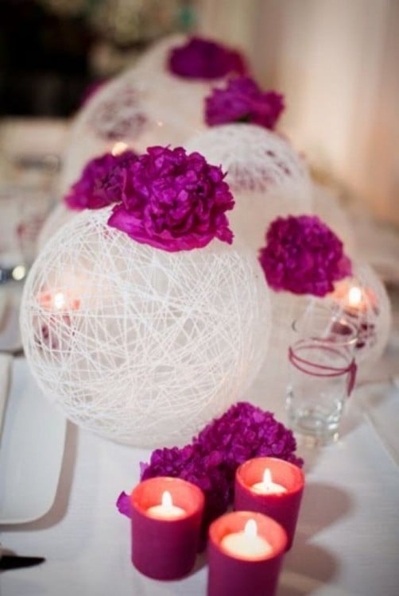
1. I'd like to know the width of the purple candle at x=165, y=527.
Options: 4.8 cm | 2.2 cm
4.8 cm
2. how wide the clear drinking glass at x=320, y=373 is?
Options: 29.9 cm | 17.2 cm | 9.9 cm | 5.7 cm
5.7 cm
3. Let me check the distance from the purple candle at x=165, y=527 to the clear drinking glass at x=320, y=373.
Options: 23.7 cm | 12.5 cm
23.7 cm
